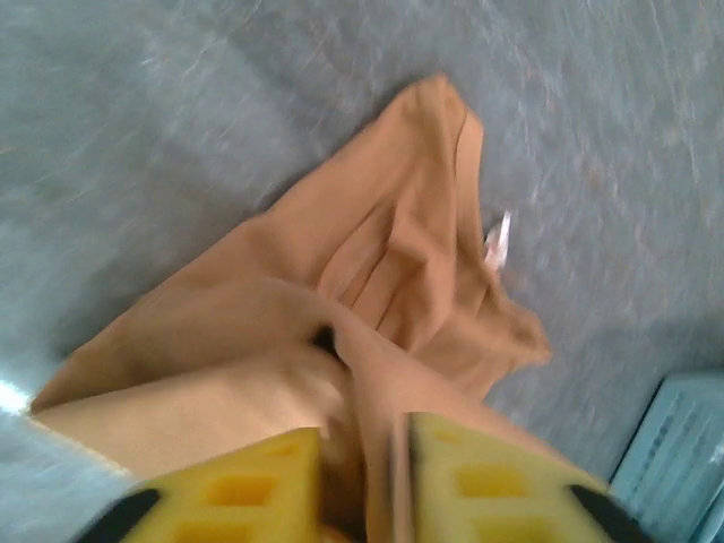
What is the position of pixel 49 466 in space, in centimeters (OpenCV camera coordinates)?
(-13.4, 8.4, 19.2)

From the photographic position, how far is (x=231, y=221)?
190mm

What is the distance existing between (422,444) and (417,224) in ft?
0.54

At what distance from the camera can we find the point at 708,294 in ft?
1.46

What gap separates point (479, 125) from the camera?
9.02 inches

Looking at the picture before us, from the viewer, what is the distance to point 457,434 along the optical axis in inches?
2.95

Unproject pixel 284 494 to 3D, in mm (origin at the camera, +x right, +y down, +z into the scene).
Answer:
(-10, 31, 62)

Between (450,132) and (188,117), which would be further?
(450,132)

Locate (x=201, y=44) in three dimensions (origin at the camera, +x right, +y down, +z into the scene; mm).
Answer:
(-57, -83, 162)

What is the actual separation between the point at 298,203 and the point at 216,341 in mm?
69

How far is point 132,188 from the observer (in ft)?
0.55

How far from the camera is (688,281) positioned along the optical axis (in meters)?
0.41

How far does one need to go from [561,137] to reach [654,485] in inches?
15.77

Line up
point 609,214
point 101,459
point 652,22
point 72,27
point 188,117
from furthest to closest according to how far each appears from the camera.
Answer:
point 609,214
point 652,22
point 101,459
point 188,117
point 72,27

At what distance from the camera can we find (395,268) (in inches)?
9.06

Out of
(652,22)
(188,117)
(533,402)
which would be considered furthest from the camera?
(533,402)

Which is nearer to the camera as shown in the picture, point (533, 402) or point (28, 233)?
point (28, 233)

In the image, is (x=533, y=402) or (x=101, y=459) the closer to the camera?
(x=101, y=459)

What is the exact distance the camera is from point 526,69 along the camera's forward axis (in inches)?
9.25

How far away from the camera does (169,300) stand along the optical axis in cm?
18.1

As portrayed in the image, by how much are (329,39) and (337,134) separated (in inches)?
1.50

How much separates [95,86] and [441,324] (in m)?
0.19

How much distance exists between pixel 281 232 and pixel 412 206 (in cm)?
6.9
